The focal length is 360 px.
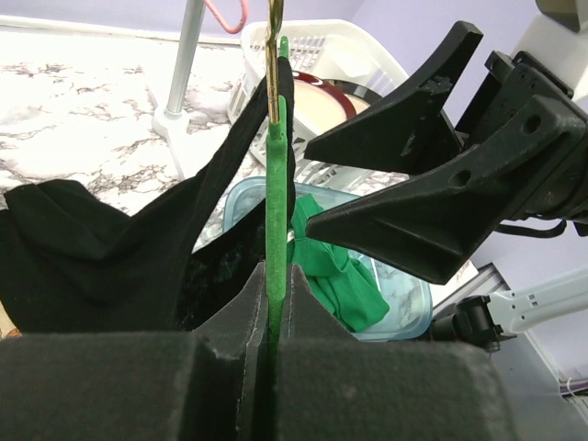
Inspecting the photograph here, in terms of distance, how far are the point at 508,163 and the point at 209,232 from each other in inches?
18.35

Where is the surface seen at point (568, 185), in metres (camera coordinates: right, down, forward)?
(0.143, -0.021, 0.187)

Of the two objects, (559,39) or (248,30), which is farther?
(248,30)

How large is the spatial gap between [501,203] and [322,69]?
749 millimetres

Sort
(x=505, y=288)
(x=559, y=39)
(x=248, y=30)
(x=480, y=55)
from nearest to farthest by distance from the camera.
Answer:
(x=559, y=39)
(x=248, y=30)
(x=480, y=55)
(x=505, y=288)

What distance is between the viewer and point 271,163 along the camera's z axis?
4.30 inches

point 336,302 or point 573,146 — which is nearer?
point 573,146

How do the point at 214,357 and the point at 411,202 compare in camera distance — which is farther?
the point at 411,202

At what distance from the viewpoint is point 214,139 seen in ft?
2.153

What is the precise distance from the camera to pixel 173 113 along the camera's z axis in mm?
584

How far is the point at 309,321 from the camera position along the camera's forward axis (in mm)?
85

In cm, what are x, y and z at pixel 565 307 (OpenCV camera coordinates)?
(36.7, 11.3, 48.6)

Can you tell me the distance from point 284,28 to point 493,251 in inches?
27.17

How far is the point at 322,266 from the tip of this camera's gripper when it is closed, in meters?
0.375

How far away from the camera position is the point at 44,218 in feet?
1.376

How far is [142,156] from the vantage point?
0.567 m

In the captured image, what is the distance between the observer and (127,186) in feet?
1.739

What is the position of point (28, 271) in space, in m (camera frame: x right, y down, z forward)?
(-0.301, 0.052, 0.400)

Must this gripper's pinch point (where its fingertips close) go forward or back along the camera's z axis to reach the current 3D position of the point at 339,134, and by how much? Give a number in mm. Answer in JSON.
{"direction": "forward", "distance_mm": 86}

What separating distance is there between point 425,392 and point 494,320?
2.025ft

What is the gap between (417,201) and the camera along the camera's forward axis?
172 mm

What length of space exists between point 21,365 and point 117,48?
30.16 inches

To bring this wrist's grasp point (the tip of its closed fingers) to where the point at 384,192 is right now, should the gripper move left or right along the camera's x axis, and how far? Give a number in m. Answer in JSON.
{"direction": "right", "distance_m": 0.050}

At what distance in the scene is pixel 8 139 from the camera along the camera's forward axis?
0.481 metres

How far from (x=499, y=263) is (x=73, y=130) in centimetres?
91.9

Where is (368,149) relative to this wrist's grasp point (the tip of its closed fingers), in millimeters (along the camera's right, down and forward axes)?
(55, -70, 95)

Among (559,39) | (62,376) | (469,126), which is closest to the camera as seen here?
(62,376)
